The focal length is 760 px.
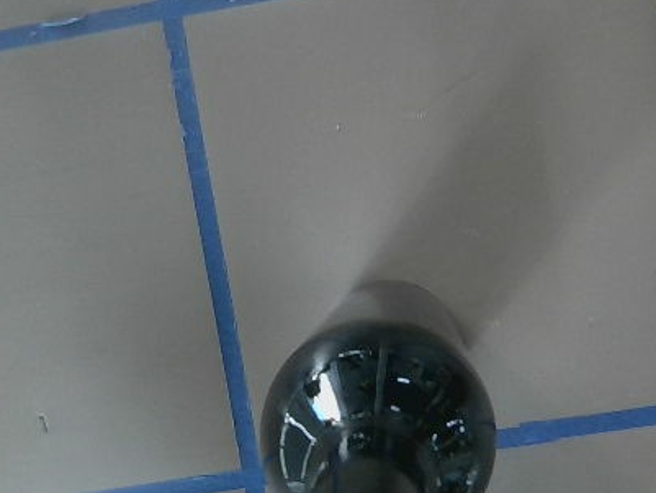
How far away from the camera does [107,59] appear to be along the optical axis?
0.385 meters

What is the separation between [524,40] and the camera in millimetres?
360

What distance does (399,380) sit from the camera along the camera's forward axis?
0.214m

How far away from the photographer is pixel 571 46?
0.357 m

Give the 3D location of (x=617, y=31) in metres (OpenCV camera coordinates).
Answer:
(0.139, -0.103, 0.354)

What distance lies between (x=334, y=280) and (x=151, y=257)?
0.306ft

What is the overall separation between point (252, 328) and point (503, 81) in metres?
0.174

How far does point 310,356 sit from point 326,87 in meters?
0.181

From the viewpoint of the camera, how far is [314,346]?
234mm

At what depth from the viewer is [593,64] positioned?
357 millimetres

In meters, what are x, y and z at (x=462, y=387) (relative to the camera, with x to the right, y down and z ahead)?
(0.040, 0.042, 0.223)

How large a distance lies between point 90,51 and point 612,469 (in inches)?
13.12

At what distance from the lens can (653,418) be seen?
0.364 meters

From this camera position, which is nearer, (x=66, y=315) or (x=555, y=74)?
(x=555, y=74)

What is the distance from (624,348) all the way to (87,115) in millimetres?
291

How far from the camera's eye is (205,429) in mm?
392

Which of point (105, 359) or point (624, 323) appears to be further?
point (105, 359)

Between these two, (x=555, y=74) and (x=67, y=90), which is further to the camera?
(x=67, y=90)

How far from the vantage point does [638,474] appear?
36.7 cm

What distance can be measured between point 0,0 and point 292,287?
0.668 feet

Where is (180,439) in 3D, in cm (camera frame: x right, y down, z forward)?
(-7.5, 9.9, 39.4)
